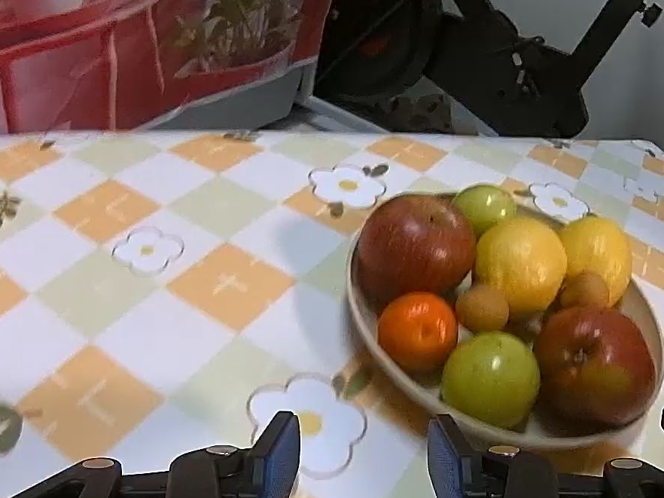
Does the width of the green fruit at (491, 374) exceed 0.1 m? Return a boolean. false
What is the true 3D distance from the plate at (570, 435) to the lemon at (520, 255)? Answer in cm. I'd say 10.0 cm.
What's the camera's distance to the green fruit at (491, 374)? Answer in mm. About 248 mm.
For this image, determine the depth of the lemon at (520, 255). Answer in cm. Roughly 29.5 cm from the viewpoint.
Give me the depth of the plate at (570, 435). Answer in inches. Roughly 10.6 in from the viewpoint.
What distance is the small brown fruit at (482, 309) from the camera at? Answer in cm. 27.1 cm, roughly.
